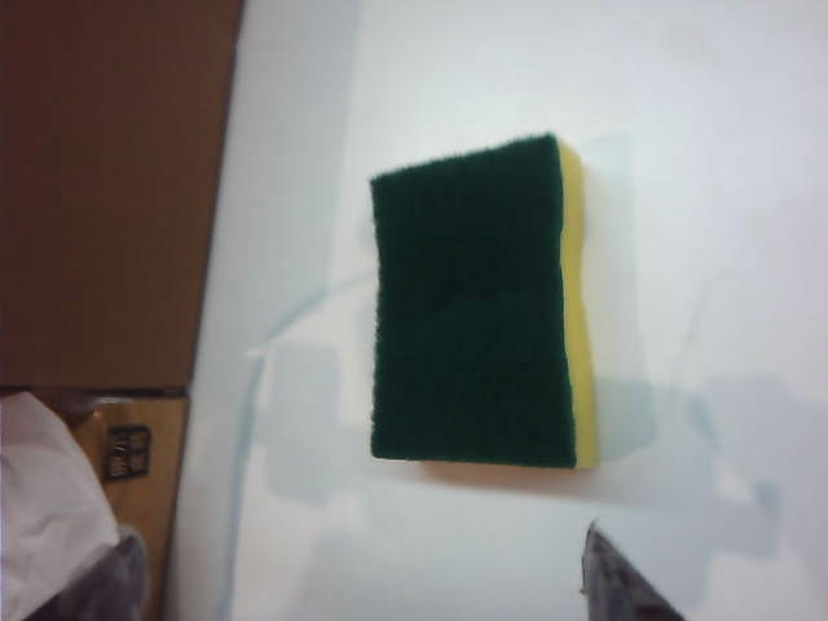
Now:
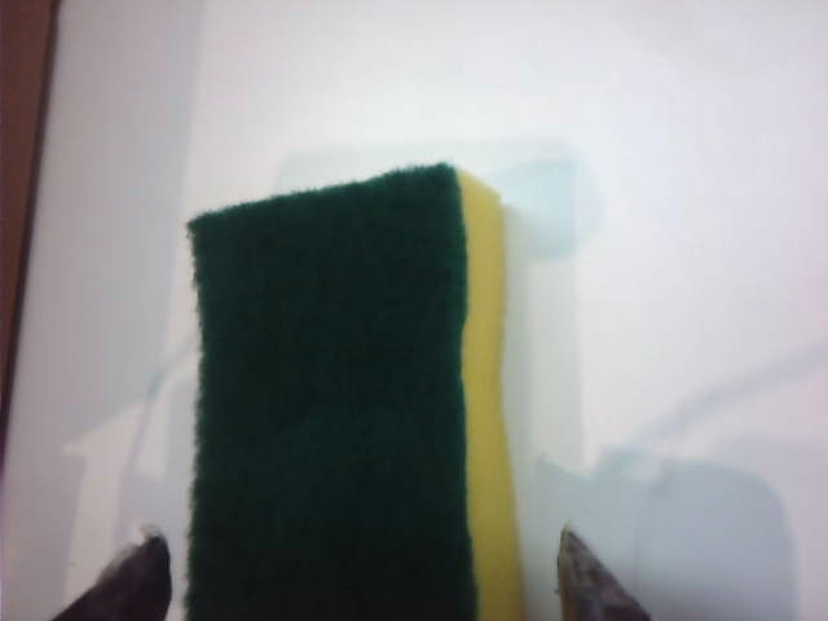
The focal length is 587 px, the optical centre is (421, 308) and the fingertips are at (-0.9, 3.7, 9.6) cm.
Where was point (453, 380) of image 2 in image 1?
[555, 265]
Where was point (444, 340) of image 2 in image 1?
[548, 242]
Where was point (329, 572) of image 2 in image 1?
[471, 394]
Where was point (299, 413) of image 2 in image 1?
[448, 297]
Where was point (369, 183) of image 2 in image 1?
[497, 147]
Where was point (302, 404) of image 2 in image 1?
[450, 291]
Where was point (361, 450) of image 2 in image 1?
[491, 317]
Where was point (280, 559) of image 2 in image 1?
[436, 389]
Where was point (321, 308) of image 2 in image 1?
[463, 229]
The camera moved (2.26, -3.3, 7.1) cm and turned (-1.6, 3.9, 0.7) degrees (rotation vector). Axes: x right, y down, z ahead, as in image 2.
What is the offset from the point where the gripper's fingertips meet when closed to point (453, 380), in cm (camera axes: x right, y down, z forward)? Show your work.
Match in image 1: (555, 265)
Lens distortion: small
Corrected for the turn = (555, 265) rotated by (1.6, -3.9, -0.7) degrees = (513, 248)
Disparity in y = 248 - 380 = -132 px
Pixels from centre = 248 - 308 = -60 px
Depth = (focal length · move down - pixels from centre · move ahead) / disparity = (587 · (-3.3) - (-60) · 7.1) / (-132) = (-1937.1 - (-426)) / (-132) = -1511.1 / (-132) = 11.4 cm
Right of the camera = (x - centre x) · depth / focal length = (453 - 421) · 11.4 / 587 = 0.6 cm
Down from the camera = (y - centre y) · depth / focal length = (380 - 308) · 11.4 / 587 = 1.4 cm
Offset = (right, down, depth) - fingertips = (0.6, 1.4, 11.4) - (-0.9, 3.7, 9.6) = (1.5, -2.3, 1.8) cm
Would closing now pinch that exact spot? no
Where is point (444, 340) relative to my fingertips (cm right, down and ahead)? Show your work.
Match in image 1: (548, 242)
Lens distortion: small
Corrected for the turn = (548, 242) rotated by (1.6, -3.9, -0.7) degrees = (506, 225)
Disparity in y = 225 - 340 = -115 px
Pixels from centre = 225 - 308 = -83 px
Depth = (focal length · move down - pixels from centre · move ahead) / disparity = (587 · (-3.3) - (-83) · 7.1) / (-115) = (-1937.1 - (-589.3)) / (-115) = -1347.8 / (-115) = 11.7 cm
Right of the camera = (x - centre x) · depth / focal length = (444 - 421) · 11.7 / 587 = 0.5 cm
Down from the camera = (y - centre y) · depth / focal length = (340 - 308) · 11.7 / 587 = 0.6 cm
Offset = (right, down, depth) - fingertips = (0.5, 0.6, 11.7) - (-0.9, 3.7, 9.6) = (1.4, -3.1, 2.1) cm
Would closing now pinch that exact spot? no
